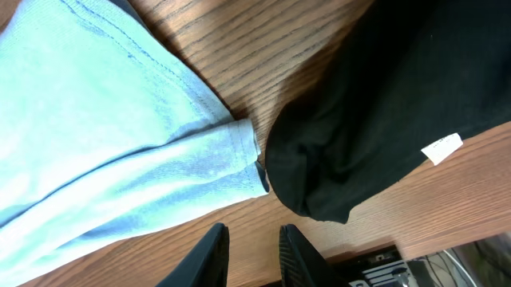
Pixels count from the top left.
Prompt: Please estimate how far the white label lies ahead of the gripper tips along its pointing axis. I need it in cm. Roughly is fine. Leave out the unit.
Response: 11

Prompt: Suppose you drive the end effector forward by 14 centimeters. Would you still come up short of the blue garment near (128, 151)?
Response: nope

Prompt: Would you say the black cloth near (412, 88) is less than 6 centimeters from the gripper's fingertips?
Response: nope

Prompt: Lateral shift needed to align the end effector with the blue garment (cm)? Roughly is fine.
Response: 9 left

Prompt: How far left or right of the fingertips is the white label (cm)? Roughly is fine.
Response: 14 right

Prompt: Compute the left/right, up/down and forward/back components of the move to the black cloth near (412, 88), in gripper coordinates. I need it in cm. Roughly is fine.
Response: 8 right, 4 up, 5 forward

